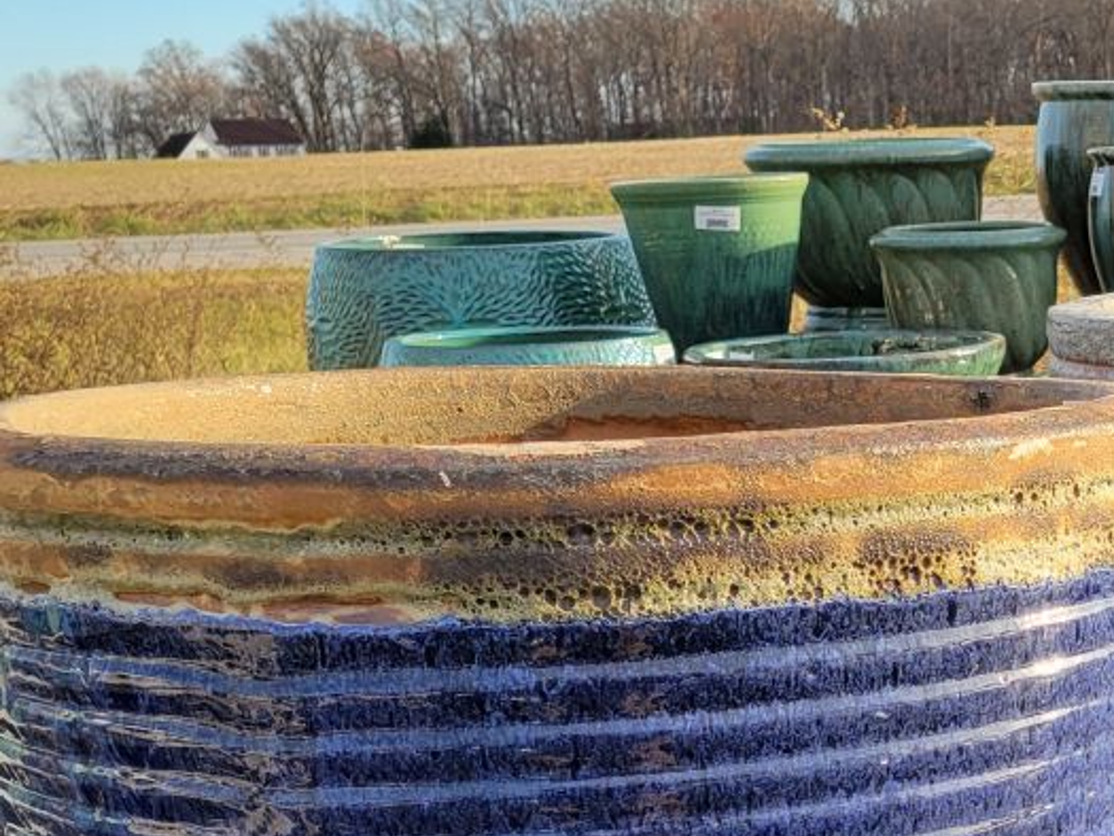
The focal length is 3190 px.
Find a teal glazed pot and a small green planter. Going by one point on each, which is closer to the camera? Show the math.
Teal glazed pot: pixel (463, 285), depth ≈ 444.4 cm
Small green planter: pixel (866, 353), depth ≈ 392.9 cm
Depths: 392.9 < 444.4
Answer: small green planter
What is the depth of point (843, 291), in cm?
547.9
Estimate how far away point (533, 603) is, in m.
2.673
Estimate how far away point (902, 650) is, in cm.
273.9
